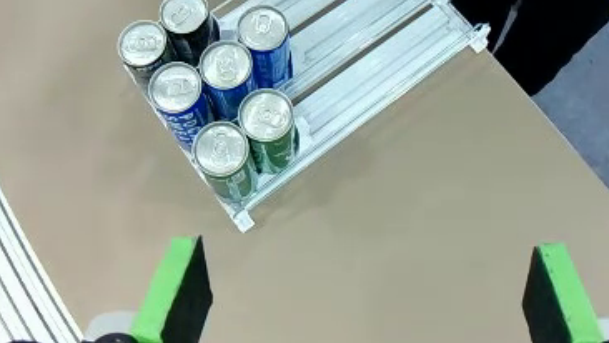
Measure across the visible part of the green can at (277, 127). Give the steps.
True size ≈ 4.3 cm
Edges: (250, 138), (294, 121)
Size in the image = sqrt((294 - 250)^2 + (138 - 121)^2) = 47 px
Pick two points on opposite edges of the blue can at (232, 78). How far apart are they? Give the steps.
True size ≈ 4.4 cm
Edges: (207, 87), (251, 73)
Size in the image = sqrt((251 - 207)^2 + (87 - 73)^2) = 46 px
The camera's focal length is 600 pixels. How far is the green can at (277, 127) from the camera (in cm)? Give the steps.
Distance = focal length * true size / size in the image = 600 * 4.3 / 47 = 54.9 cm
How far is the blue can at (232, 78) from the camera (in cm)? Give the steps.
Distance = focal length * true size / size in the image = 600 * 4.4 / 46 = 57.4 cm
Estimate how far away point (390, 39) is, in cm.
73.8
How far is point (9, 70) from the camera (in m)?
0.689
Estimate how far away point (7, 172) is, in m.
0.642
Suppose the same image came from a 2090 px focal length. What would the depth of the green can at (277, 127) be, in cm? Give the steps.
Distance = focal length * true size / size in the image = 2090 * 4.3 / 47 = 191.2 cm
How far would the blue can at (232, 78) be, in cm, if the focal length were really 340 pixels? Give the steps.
Distance = focal length * true size / size in the image = 340 * 4.4 / 46 = 32.5 cm
